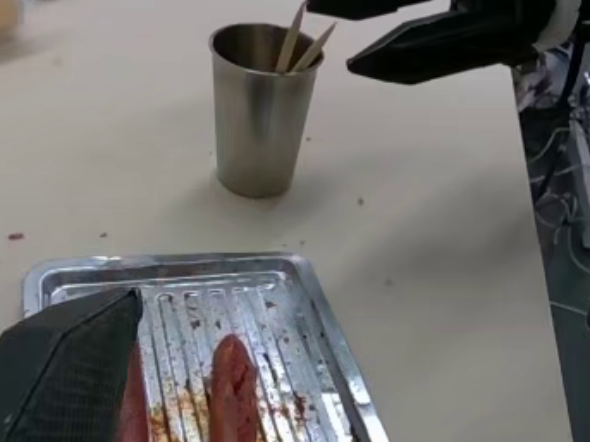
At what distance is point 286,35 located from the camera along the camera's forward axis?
0.387 m

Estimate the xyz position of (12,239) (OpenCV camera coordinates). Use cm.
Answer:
(-14.1, 1.0, 34.5)

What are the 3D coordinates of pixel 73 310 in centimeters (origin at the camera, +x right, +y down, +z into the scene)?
(-2.8, 1.1, 8.5)

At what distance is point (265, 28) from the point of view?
1.308 ft

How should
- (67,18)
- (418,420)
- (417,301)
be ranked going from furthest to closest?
(67,18) → (417,301) → (418,420)

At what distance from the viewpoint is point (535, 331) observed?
12.89 inches

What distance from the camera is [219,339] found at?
0.989ft

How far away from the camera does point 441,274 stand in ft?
1.162

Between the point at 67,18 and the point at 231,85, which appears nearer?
the point at 231,85

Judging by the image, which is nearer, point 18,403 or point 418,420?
point 18,403

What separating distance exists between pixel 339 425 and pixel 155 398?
0.248 feet

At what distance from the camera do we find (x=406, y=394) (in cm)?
28.6

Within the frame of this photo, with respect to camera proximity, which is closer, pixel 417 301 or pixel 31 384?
pixel 31 384

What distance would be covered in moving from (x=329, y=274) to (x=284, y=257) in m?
0.024

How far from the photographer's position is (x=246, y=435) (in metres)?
0.251

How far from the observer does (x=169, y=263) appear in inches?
12.92

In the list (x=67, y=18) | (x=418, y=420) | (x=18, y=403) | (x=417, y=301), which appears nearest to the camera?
(x=18, y=403)

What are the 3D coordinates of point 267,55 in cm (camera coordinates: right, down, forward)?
(-1.6, -9.6, 40.6)

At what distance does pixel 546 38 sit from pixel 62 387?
305mm

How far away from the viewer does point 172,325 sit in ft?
0.996

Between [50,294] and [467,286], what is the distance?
205 millimetres

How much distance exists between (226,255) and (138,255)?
0.145 ft

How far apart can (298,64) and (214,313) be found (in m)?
0.144
